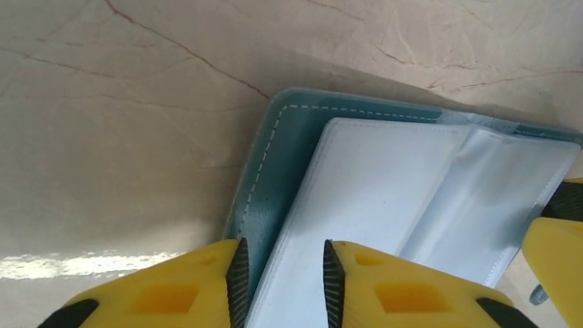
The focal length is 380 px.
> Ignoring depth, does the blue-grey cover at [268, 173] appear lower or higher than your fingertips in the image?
higher
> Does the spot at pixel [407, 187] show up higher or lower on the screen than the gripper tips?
higher
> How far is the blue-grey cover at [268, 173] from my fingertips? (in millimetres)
22
